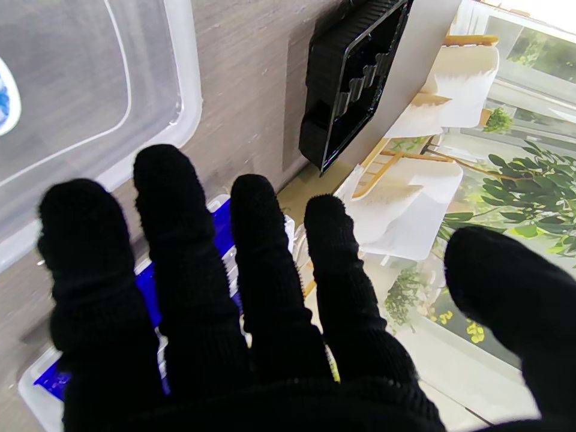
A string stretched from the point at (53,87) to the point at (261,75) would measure 15 cm.
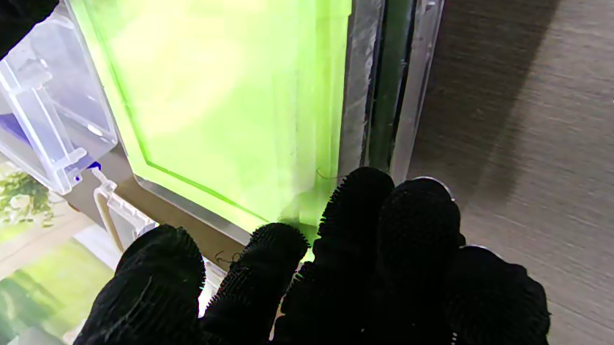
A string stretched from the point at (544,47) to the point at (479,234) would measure 8 cm.
